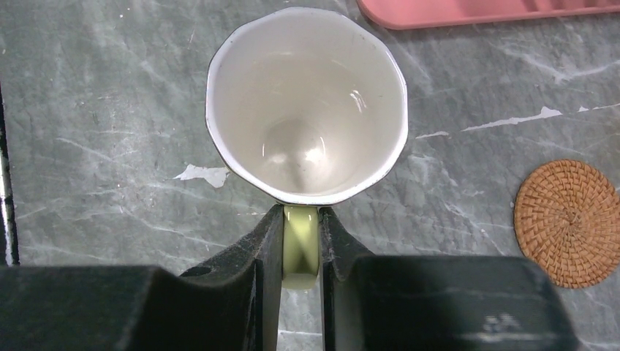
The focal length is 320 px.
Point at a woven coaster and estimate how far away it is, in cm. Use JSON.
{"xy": [566, 206], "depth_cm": 26.4}
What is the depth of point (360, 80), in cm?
14.6
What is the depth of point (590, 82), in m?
0.289
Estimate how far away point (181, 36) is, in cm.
23.5
